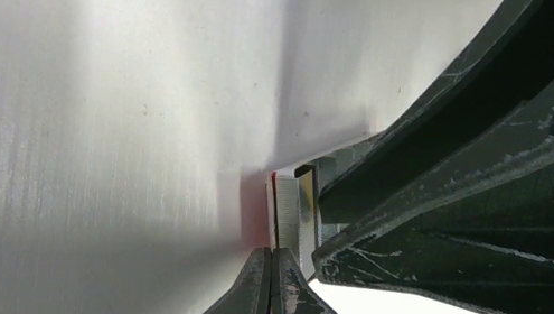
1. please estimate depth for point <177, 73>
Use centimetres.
The depth is 12.9 centimetres.
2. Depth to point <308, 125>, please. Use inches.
Estimated at 6.8 inches.
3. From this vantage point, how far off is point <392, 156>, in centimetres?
Around 14.1 centimetres.
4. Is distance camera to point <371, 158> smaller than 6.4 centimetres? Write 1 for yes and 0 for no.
0
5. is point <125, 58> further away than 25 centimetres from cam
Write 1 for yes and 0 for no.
0
